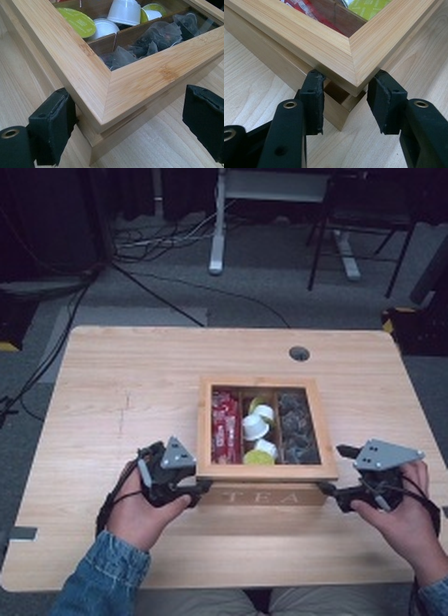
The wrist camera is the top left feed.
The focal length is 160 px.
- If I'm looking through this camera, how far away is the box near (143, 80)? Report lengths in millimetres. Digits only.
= 88
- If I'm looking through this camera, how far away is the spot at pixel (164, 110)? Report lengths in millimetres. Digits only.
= 203
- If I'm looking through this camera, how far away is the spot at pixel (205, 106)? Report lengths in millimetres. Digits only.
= 76
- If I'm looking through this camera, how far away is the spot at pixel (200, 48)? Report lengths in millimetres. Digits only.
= 132
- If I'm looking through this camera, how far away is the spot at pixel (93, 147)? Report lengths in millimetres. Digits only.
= 86
